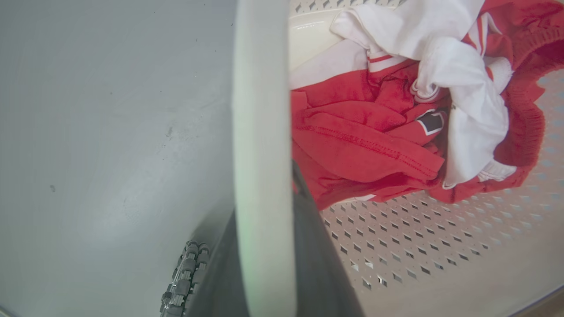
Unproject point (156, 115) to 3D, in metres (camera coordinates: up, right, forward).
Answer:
(0.036, -0.122, 0.209)

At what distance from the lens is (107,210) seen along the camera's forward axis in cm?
22.4

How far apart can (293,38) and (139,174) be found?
20.8 centimetres

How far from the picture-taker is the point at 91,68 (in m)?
0.189

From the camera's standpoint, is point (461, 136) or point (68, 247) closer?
point (461, 136)

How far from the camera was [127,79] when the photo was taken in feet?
0.645

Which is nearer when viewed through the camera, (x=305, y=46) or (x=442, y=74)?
(x=442, y=74)

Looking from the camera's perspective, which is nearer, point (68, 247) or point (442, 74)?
point (442, 74)

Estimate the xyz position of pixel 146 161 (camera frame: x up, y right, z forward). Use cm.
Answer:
(-0.9, -13.6, 21.8)

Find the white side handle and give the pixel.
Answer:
(260, 132)

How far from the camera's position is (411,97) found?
19.9cm

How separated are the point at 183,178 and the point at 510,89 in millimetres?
323

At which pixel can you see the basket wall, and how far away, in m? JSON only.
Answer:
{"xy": [418, 246], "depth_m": 0.189}

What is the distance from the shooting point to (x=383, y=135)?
0.618 feet

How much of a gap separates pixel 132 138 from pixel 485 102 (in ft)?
1.068

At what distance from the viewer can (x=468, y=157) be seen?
0.188 meters

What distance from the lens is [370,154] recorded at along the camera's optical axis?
19.1 centimetres

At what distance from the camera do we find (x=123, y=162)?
215 mm

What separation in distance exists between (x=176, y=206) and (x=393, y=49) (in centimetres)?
27.0
